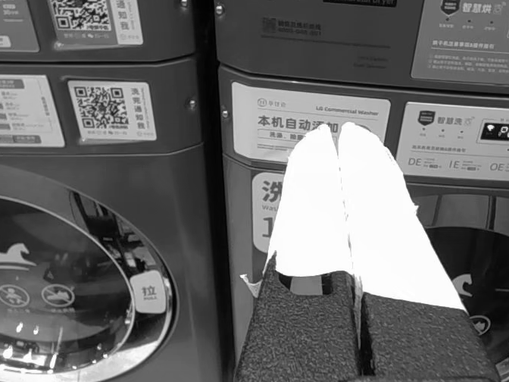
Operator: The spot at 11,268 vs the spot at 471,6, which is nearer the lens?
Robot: the spot at 471,6
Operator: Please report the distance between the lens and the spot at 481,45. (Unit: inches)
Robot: ~20.0 inches
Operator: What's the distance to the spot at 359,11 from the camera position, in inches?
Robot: ~20.0 inches
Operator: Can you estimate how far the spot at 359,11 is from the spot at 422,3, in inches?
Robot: ~2.6 inches
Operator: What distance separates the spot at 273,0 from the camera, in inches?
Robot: ~20.5 inches
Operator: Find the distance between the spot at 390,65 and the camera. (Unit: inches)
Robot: ~21.3 inches
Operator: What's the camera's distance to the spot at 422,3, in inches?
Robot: ~19.3 inches
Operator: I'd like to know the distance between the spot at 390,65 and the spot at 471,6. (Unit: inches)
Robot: ~4.0 inches
